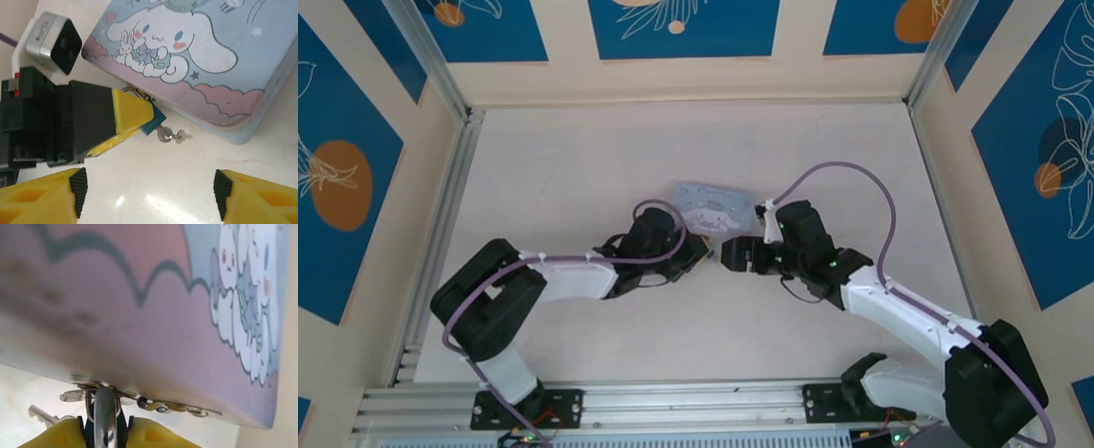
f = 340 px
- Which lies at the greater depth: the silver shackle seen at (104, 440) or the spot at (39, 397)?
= spot at (39, 397)
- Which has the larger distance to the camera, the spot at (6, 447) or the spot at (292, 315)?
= spot at (292, 315)
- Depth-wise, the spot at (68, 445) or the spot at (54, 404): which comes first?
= spot at (68, 445)
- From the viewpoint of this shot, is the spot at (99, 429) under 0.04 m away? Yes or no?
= No
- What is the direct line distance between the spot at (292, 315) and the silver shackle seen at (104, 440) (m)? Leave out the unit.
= 0.602
